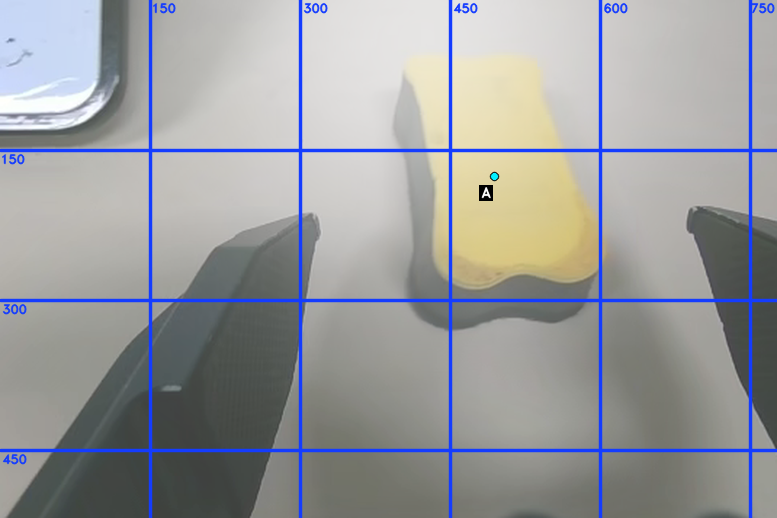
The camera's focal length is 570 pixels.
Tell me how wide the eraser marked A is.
3.6 centimetres.
